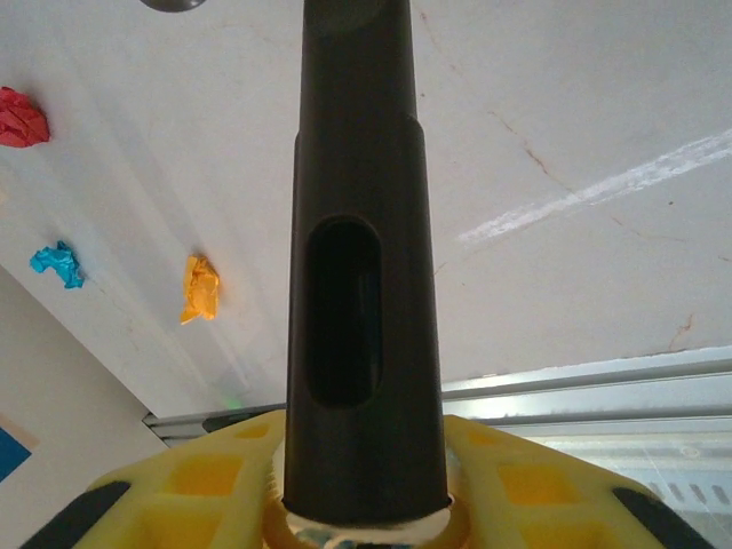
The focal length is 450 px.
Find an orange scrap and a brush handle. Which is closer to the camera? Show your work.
Orange scrap: at (198, 288), depth ≈ 35.8 cm
Brush handle: at (360, 287), depth ≈ 7.3 cm
Compare the depths: 7.3 < 35.8
Closer to the camera: brush handle
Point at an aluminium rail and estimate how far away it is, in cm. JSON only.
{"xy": [572, 383], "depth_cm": 26.0}
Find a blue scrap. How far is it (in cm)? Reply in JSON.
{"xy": [58, 261], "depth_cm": 45.4}
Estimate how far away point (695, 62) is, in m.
0.15
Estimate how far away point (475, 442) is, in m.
0.08
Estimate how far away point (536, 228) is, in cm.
21.2
